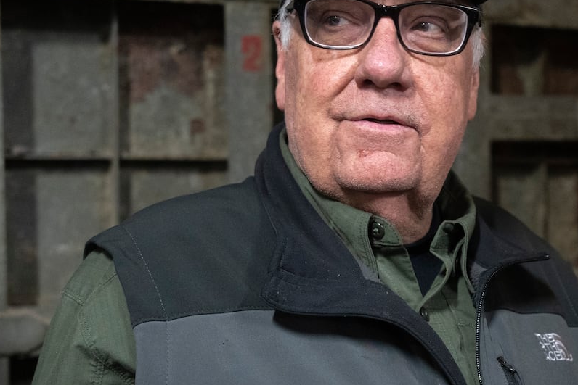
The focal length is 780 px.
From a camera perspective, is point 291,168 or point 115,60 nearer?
point 291,168

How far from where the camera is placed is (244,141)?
247cm

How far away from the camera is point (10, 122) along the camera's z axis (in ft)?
8.02

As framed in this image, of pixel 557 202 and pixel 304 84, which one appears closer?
pixel 304 84

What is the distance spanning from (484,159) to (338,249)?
152cm

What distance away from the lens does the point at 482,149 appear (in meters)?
2.67

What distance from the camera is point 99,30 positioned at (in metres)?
2.51

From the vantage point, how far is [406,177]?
134 cm

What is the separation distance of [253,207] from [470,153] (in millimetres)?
1417

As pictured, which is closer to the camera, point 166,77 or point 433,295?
point 433,295

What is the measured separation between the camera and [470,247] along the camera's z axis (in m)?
1.43

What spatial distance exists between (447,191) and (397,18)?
0.38 m

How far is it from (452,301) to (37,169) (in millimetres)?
1556

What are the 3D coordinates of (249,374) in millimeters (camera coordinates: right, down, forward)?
(-57, 274, 1199)

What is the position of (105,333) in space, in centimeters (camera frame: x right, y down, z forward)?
(-27, 21, 123)

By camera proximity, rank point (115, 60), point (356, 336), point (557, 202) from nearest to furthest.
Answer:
1. point (356, 336)
2. point (115, 60)
3. point (557, 202)

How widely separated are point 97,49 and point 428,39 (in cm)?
140

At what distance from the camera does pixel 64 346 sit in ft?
4.08

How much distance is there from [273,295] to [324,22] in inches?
19.4

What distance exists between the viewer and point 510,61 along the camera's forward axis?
2873 mm

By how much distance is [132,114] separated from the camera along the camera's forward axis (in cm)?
255

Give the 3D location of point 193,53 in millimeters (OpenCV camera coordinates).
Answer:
(-303, -451, 2588)

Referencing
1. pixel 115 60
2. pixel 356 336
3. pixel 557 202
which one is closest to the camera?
pixel 356 336
